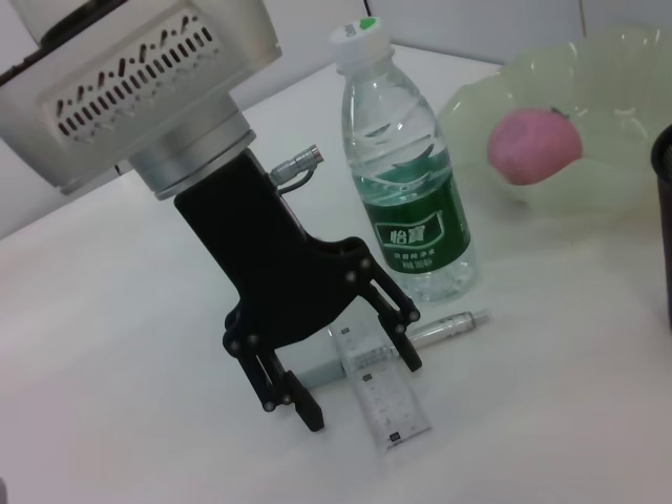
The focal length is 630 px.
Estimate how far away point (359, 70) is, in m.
0.34
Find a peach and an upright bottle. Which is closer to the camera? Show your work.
Peach: pixel (533, 146), depth ~ 44.6 cm
Upright bottle: pixel (407, 179), depth ~ 36.7 cm
Comparison: 36.7 < 44.6
Closer to the camera: upright bottle
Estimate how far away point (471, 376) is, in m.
0.36
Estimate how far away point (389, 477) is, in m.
0.33
